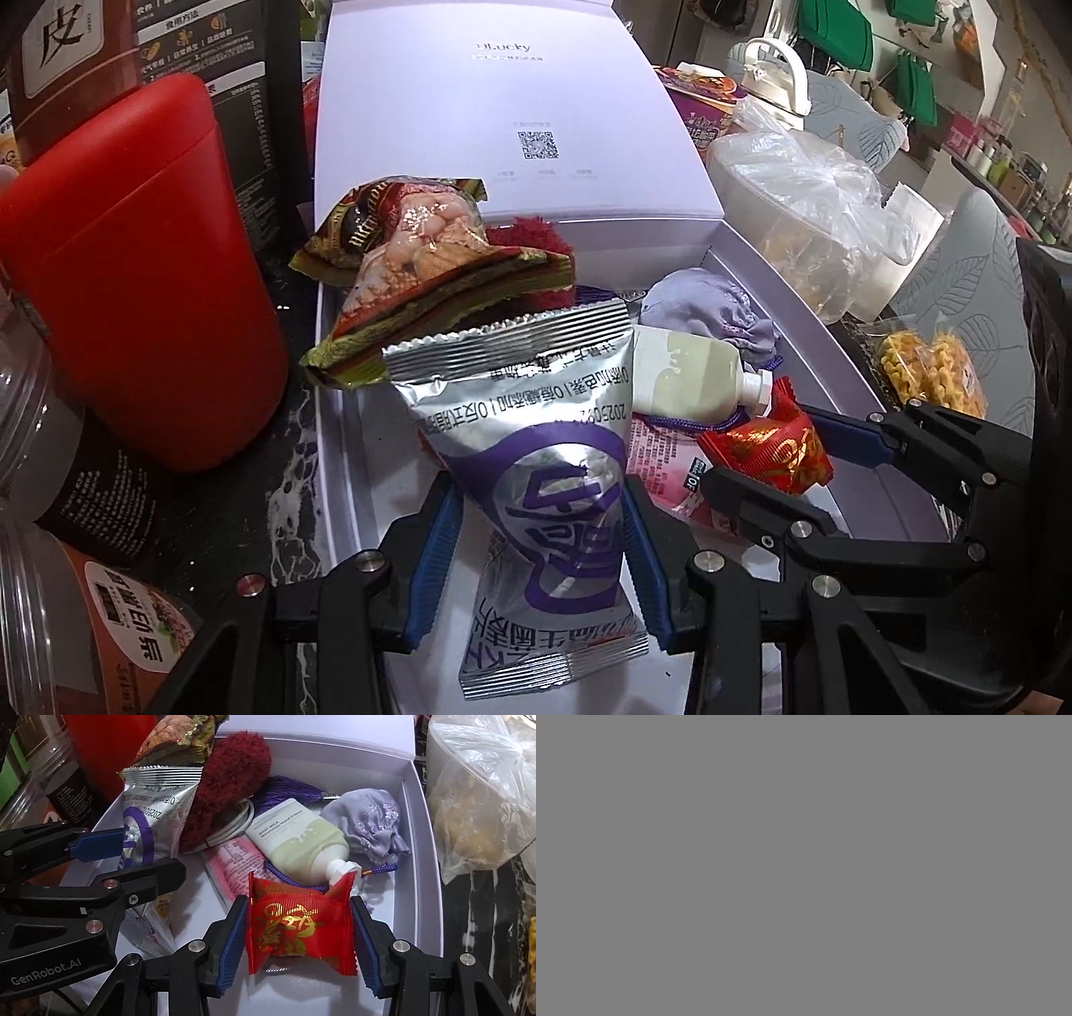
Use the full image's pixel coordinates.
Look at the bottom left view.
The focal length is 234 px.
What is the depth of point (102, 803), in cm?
20.1
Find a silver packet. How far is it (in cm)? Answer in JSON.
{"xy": [159, 811], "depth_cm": 10.3}
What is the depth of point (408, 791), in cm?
16.3
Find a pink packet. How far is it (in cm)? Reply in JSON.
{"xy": [235, 864], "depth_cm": 15.8}
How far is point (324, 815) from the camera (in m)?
0.177
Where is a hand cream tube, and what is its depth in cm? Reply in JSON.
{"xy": [299, 841], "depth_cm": 15.4}
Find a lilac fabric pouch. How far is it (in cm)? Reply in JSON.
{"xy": [368, 818], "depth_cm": 14.7}
